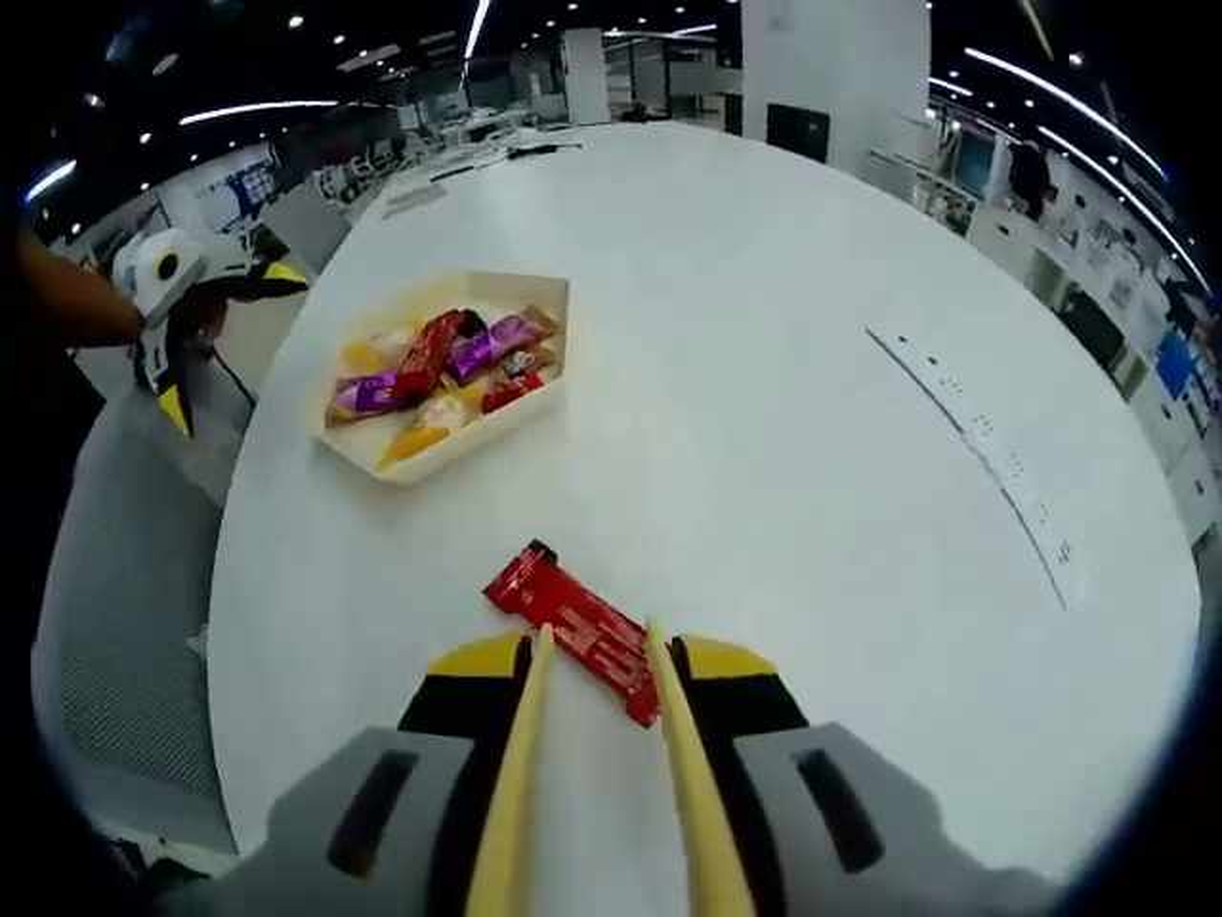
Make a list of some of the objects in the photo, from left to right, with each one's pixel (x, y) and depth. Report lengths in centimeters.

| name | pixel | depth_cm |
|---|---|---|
| purple wrapped candy | [356, 398] | 24.3 |
| yellow wrapped candy | [384, 352] | 26.9 |
| red candy bar | [424, 360] | 24.6 |
| yellow wrapped candy | [442, 415] | 22.0 |
| purple wrapped candy | [506, 335] | 26.3 |
| red candy bar | [531, 381] | 24.4 |
| red candy bar | [610, 644] | 15.5 |

